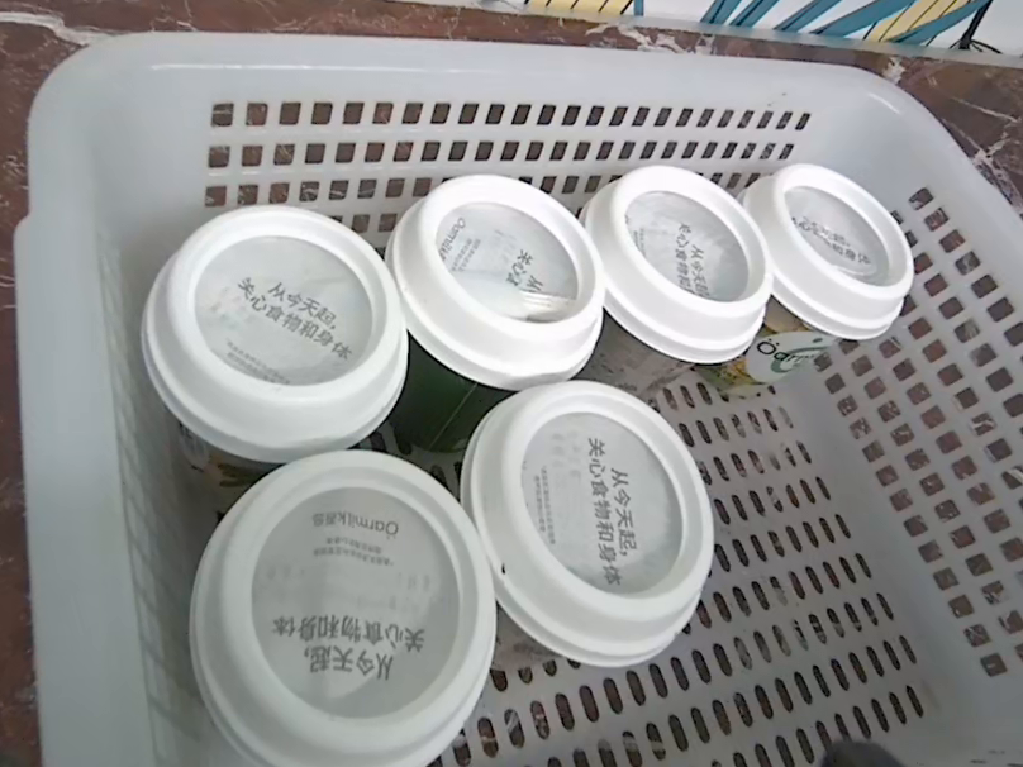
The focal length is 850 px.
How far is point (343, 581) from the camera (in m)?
0.202
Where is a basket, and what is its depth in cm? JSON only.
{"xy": [1000, 594], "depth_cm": 32.2}
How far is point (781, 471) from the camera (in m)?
0.360
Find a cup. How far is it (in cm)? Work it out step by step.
Position in the image: (342, 620)
Edges: (190, 645), (494, 602)
Span in the image = √((494 - 190)² + (645 - 602)²) = 307 px
Actual span ≈ 6.8 cm
Depth = focal length · actual span / span in the image = 850 · 6.8 / 307 = 18.8 cm
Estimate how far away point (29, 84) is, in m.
0.355
